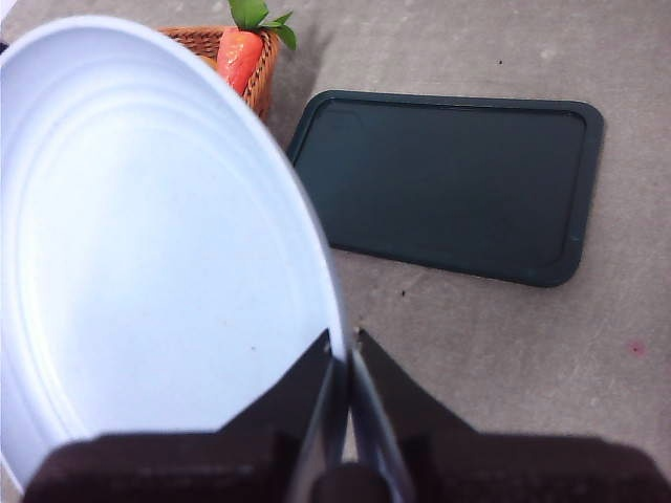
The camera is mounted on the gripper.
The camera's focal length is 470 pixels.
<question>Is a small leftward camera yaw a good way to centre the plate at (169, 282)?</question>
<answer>yes</answer>
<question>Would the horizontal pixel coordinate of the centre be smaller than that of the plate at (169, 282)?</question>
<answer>no</answer>
